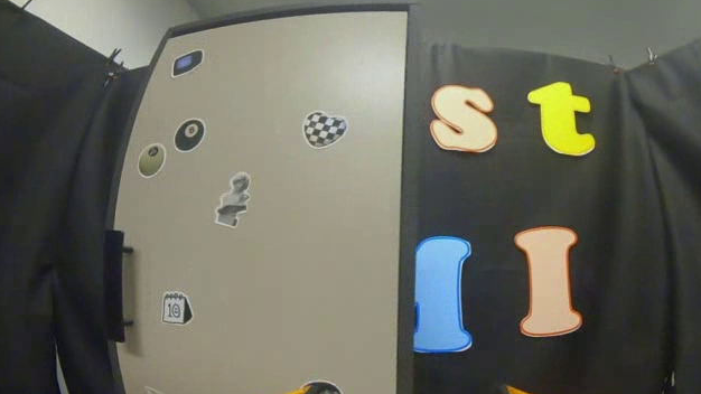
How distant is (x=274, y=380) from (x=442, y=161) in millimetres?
767

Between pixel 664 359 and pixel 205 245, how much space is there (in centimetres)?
93.9

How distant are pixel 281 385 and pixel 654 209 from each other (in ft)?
3.03

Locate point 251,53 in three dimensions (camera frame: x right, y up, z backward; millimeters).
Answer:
(-141, 224, -440)

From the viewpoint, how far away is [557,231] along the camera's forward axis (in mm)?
797

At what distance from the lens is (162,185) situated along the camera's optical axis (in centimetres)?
40.4

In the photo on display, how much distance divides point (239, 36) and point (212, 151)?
20.6cm

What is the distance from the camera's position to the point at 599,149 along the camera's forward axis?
33.20 inches

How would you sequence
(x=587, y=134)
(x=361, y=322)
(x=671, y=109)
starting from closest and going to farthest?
1. (x=361, y=322)
2. (x=671, y=109)
3. (x=587, y=134)

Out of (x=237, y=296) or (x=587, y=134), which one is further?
(x=587, y=134)

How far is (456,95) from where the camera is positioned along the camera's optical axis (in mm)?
1005

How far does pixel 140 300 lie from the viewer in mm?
373

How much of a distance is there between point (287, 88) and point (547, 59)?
1.02 meters

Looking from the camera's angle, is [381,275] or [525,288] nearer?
[381,275]

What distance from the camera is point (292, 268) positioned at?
359 mm

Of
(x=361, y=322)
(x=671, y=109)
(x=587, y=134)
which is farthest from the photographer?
(x=587, y=134)

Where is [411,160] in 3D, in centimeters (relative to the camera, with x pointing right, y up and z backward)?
(6.3, 4.4, -37.1)

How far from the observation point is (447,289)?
81.0 centimetres

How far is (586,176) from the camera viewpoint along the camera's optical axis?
82.8cm

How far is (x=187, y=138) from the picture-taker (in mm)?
416

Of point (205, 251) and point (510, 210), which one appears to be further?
point (510, 210)

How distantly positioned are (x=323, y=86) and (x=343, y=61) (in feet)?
0.16

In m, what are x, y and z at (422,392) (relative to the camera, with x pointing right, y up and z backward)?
(0.157, -0.522, -0.715)
